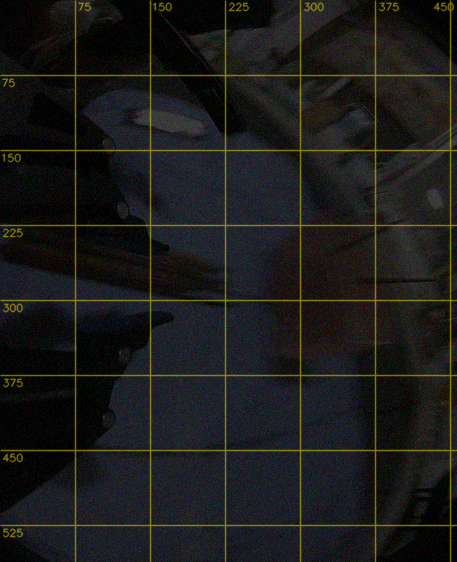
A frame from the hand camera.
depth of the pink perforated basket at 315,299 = 192 millimetres.
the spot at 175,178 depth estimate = 265 millimetres.
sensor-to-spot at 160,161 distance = 266 millimetres.
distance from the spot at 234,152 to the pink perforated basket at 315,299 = 347 millimetres.
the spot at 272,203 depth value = 369 millimetres.
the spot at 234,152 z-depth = 387 millimetres.
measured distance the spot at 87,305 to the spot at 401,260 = 874 millimetres.
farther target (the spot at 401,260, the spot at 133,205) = The spot at 401,260.
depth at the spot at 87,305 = 153 millimetres.
